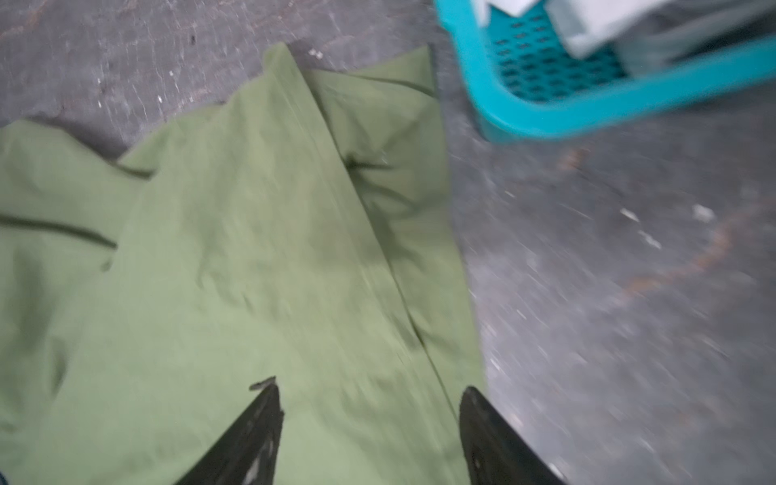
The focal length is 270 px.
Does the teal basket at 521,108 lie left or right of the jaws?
Right.
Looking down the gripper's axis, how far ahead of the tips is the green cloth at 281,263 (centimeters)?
14.1 cm.
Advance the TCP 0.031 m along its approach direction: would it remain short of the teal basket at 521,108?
Yes.
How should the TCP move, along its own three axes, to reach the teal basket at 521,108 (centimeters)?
6.7 cm right, 8.3 cm up, 7.0 cm forward.
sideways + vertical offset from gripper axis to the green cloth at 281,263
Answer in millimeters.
77 mm left, 34 mm down.
